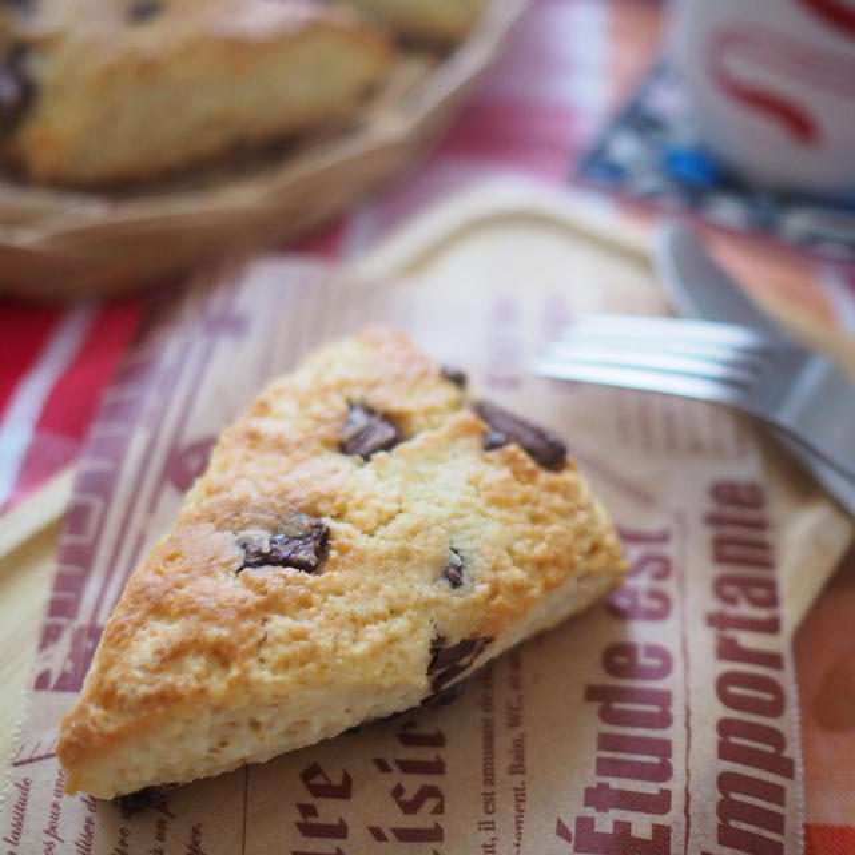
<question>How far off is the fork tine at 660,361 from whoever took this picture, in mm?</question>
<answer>280 mm.</answer>
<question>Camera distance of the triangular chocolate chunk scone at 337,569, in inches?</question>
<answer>Maybe 8.9 in.</answer>
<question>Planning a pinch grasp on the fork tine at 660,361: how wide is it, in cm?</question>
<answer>I'd estimate 0.4 cm.</answer>
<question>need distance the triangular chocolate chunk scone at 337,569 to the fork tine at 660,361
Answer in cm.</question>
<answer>Straight line: 8.6 cm.</answer>
